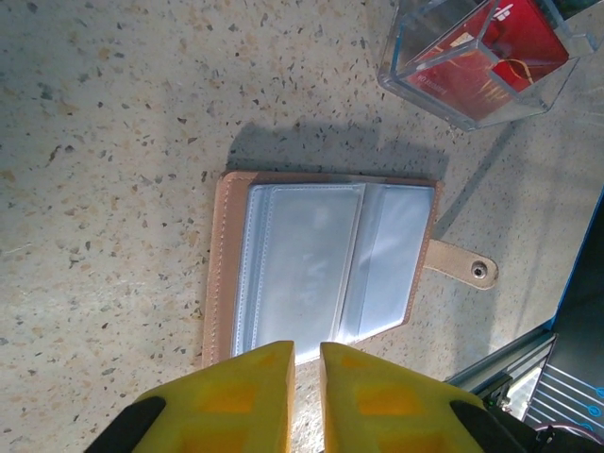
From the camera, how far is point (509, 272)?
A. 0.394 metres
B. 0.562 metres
A

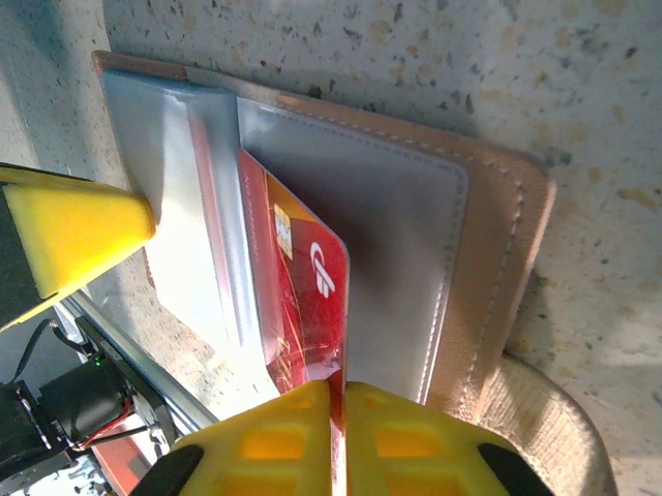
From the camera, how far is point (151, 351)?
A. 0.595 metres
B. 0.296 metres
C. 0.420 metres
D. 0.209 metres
B

